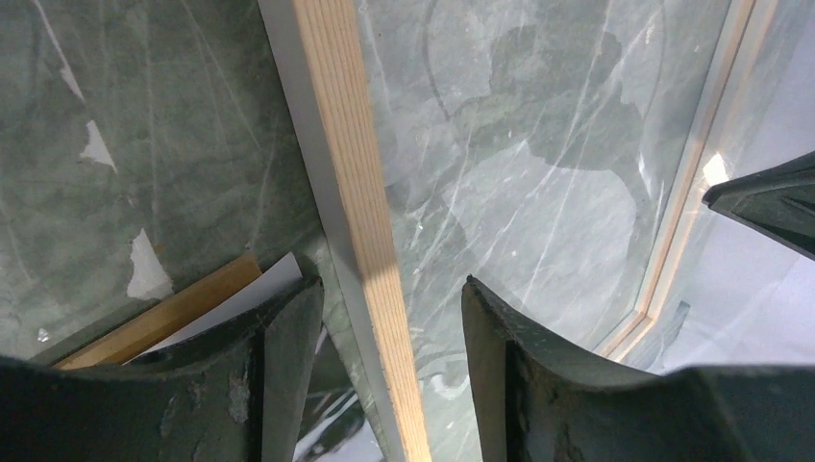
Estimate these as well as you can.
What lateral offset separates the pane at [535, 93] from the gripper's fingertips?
Estimate: 2.5 inches to the right.
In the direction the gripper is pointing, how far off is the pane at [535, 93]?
Approximately 3.4 inches.
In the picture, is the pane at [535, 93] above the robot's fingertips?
Yes.
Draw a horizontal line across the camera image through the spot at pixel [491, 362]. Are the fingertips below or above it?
In the camera image, the fingertips are above the spot at pixel [491, 362].
